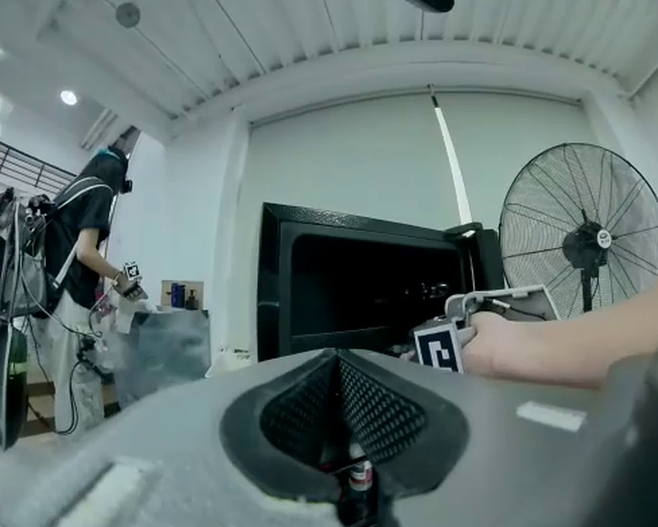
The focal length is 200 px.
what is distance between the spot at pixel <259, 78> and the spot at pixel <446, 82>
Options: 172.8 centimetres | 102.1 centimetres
172.8 centimetres
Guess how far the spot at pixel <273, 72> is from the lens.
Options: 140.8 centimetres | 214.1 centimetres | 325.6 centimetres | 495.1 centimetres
140.8 centimetres
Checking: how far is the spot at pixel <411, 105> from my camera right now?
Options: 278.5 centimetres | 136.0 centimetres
136.0 centimetres
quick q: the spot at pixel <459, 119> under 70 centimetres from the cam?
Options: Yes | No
No
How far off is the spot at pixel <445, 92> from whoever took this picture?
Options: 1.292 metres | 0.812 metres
1.292 metres
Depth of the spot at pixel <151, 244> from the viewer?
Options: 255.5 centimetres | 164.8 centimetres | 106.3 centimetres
164.8 centimetres
